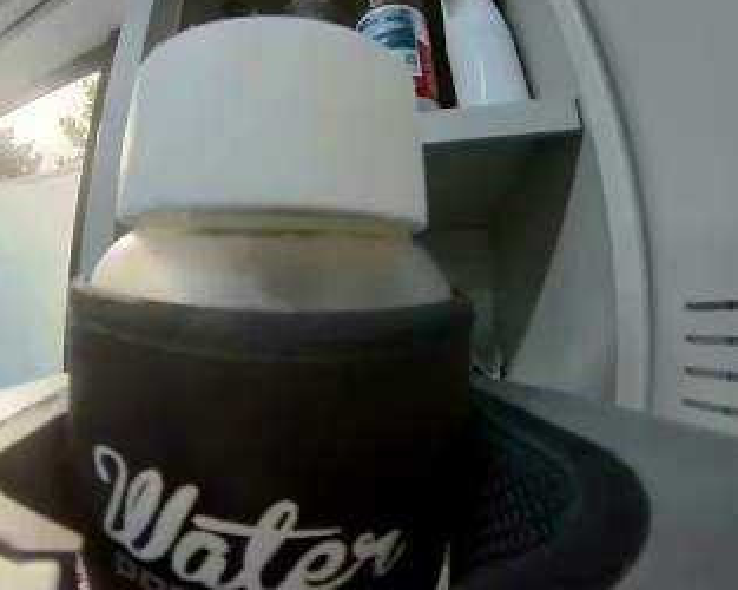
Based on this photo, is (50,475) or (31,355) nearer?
(50,475)

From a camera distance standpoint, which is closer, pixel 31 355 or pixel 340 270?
pixel 340 270

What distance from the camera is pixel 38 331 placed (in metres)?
1.152

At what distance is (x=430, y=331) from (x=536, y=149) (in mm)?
238

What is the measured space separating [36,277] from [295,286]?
5.862ft

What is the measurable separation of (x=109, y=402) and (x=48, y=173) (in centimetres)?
183.7

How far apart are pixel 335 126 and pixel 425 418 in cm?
7.3

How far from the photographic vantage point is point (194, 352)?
64 millimetres

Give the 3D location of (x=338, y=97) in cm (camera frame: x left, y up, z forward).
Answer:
(0.6, 4.7, 7.7)

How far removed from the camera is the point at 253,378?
0.218ft

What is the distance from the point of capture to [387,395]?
3.13 inches

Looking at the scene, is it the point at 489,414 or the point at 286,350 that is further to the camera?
the point at 489,414

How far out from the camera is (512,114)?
0.613ft

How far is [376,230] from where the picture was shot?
0.313 ft

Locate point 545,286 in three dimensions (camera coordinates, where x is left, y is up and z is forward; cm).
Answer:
(-14.1, 0.2, 28.9)

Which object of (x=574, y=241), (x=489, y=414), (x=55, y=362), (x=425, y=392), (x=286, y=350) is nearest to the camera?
(x=286, y=350)

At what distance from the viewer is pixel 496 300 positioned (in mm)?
502

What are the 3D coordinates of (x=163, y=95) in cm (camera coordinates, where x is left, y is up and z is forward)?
(5.2, 5.1, 7.1)

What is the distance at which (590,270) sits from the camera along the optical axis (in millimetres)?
203

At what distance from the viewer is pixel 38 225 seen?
1.146 metres

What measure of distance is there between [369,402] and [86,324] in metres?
0.068

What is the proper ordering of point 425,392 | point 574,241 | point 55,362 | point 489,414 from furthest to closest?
point 55,362 → point 574,241 → point 489,414 → point 425,392

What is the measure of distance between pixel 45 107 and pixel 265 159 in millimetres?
2128
